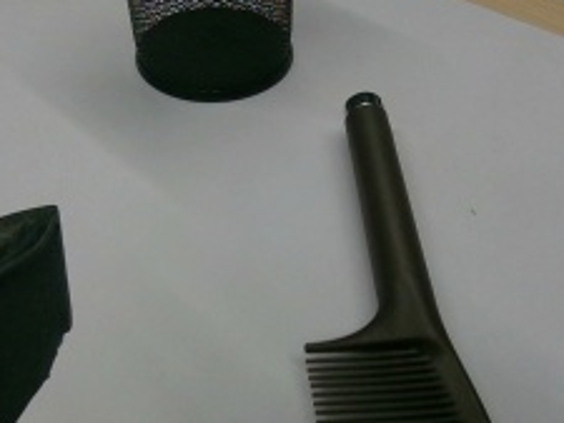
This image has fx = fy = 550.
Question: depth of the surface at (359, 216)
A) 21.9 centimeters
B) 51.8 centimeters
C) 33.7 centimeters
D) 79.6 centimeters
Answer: A

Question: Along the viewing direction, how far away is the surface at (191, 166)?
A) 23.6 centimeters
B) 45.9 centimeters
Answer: A

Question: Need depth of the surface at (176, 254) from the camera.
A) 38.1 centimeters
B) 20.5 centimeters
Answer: B

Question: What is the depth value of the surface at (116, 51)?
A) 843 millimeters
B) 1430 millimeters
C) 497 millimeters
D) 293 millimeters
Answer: D

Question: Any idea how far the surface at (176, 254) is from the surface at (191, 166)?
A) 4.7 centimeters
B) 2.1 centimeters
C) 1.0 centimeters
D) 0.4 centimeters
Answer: A

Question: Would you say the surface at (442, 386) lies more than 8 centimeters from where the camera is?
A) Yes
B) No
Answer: A

